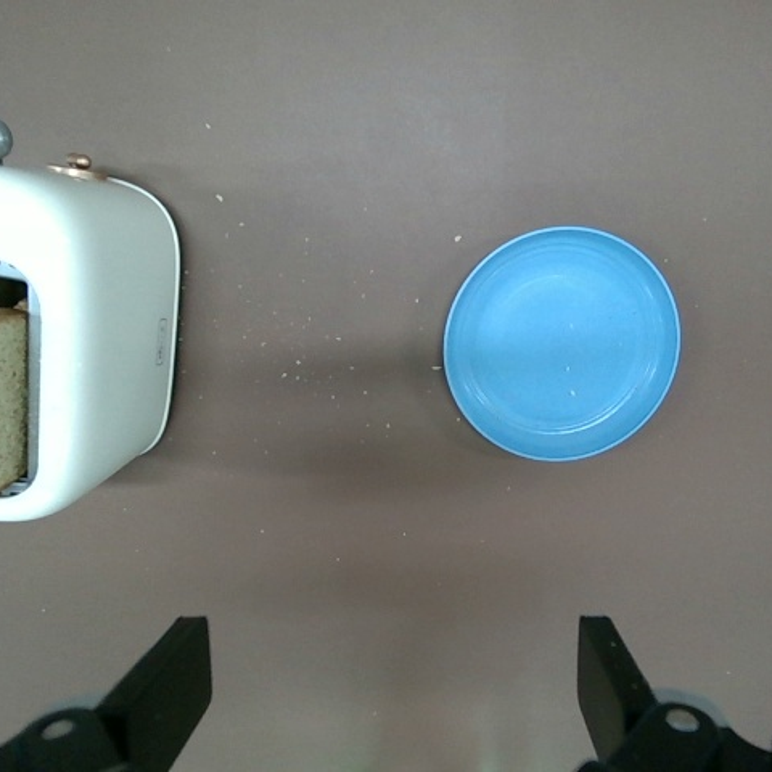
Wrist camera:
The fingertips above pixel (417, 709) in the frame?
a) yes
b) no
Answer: a
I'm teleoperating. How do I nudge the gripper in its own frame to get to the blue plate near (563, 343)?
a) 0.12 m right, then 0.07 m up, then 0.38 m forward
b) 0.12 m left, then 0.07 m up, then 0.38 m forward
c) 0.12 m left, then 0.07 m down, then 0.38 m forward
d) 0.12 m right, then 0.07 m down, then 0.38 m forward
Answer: a
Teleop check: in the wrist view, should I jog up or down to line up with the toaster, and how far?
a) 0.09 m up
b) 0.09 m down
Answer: a
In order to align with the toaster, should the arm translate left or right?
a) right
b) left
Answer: b
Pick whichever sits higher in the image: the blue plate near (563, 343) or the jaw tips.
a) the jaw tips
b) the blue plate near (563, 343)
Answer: b
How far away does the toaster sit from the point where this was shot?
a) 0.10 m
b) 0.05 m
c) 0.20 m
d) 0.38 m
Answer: d
